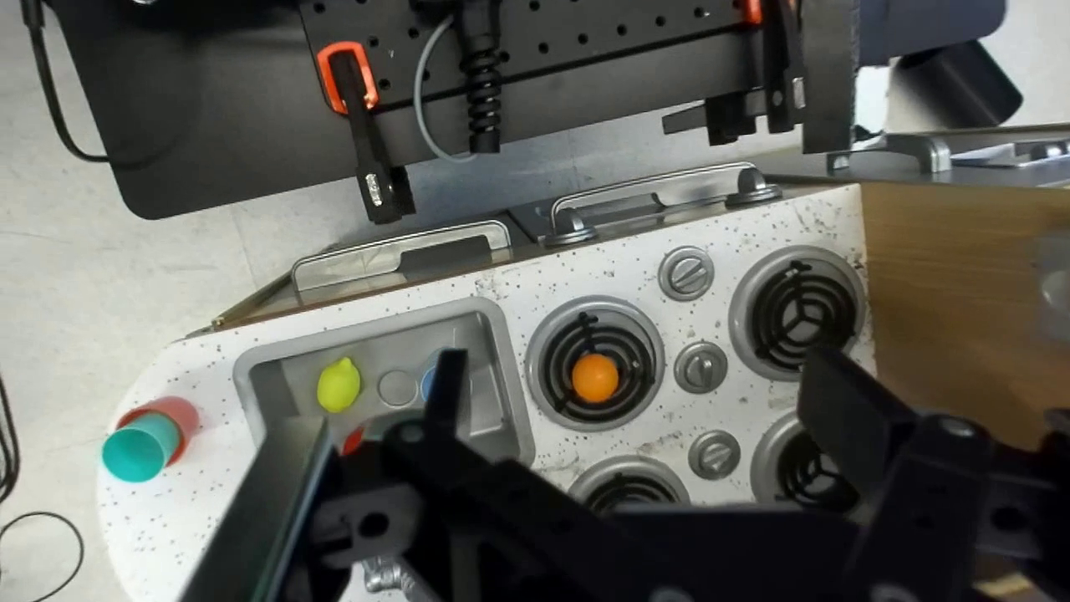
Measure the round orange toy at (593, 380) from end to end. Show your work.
Actual span ≈ 4.6 cm
Edge pixels: (590, 402), (598, 354)
Span in pixels = sqrt((598 - 590)^2 + (402 - 354)^2) = 49 px
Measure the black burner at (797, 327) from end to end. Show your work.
Actual span ≈ 9.8 cm
Edge pixels: (775, 366), (828, 277)
Span in pixels = sqrt((828 - 775)^2 + (366 - 277)^2) = 104 px
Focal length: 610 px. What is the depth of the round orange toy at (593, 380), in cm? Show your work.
Depth = focal length * actual span / span in pixels = 610 * 4.6 / 49 = 57.3 cm
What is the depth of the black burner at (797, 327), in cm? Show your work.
Depth = focal length * actual span / span in pixels = 610 * 9.8 / 104 = 57.5 cm
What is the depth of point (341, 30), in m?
0.374
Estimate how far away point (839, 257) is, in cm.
58.8
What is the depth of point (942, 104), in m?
1.065
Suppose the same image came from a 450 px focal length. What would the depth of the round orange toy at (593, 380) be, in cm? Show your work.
Depth = focal length * actual span / span in pixels = 450 * 4.6 / 49 = 42.2 cm
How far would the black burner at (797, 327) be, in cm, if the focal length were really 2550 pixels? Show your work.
Depth = focal length * actual span / span in pixels = 2550 * 9.8 / 104 = 240.3 cm
